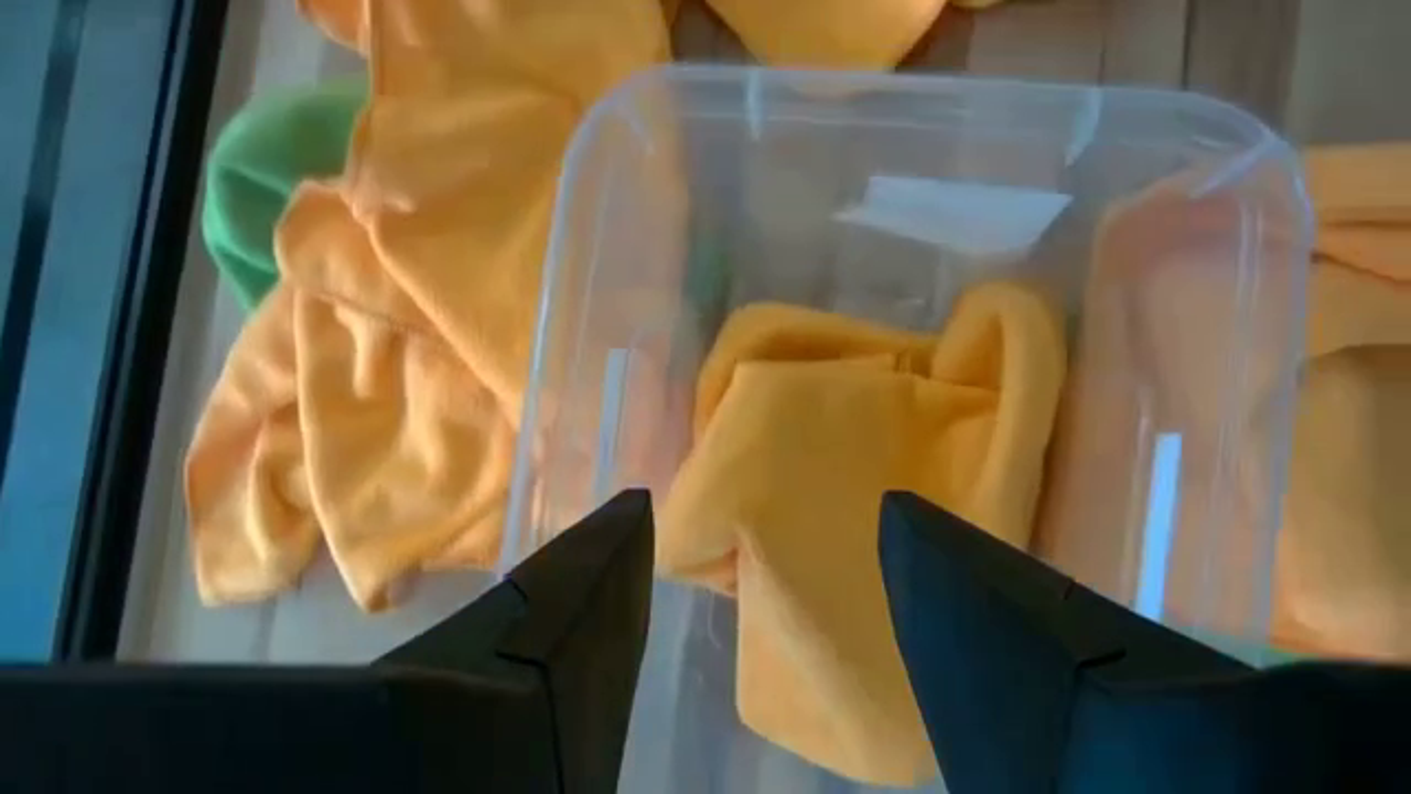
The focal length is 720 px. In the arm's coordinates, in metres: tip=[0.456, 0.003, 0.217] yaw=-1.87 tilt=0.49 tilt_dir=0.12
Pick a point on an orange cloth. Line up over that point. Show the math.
Orange cloth: at (854, 409)
Where the gripper would land: (830, 497)
Error right in the picture ≈ 0.008 m
Error up in the picture ≈ 0.031 m
Picture right, in the arm's axes = (cos(yaw), sin(yaw)) = (cos(-1.87), sin(-1.87)) = (-0.295, -0.956)
Picture up, in the arm's axes = (-sin(yaw), cos(yaw)) = (0.956, -0.295)
Move = error right * picture right + error up * picture up = 0.008 * (-0.295, -0.956) + 0.031 * (0.956, -0.295) = (0.027, -0.017) m
New position = tip + move = (0.456, 0.003) + (0.027, -0.017) = (0.483, -0.014) m
Length of the move = sqrt(0.027^2 + (-0.017)^2) = 0.032 m
Lined up to begin with (within 0.02 m)? 0.032 >= 0.02, so no
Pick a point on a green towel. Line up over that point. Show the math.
Green towel: at (281, 146)
Where the gripper would land: (830, 497)
Error right in the picture ≈ -0.243 m
Error up in the picture ≈ 0.156 m
Picture right, in the arm's axes = (cos(yaw), sin(yaw)) = (cos(-1.87), sin(-1.87)) = (-0.295, -0.956)
Picture up, in the arm's axes = (-sin(yaw), cos(yaw)) = (0.956, -0.295)
Move = error right * picture right + error up * picture up = -0.243 * (-0.295, -0.956) + 0.156 * (0.956, -0.295) = (0.221, 0.186) m
New position = tip + move = (0.456, 0.003) + (0.221, 0.186) = (0.677, 0.189) m
Length of the move = sqrt(0.221^2 + 0.186^2) = 0.289 m
Lined up to begin with (within 0.02 m)? 0.289 >= 0.02, so no
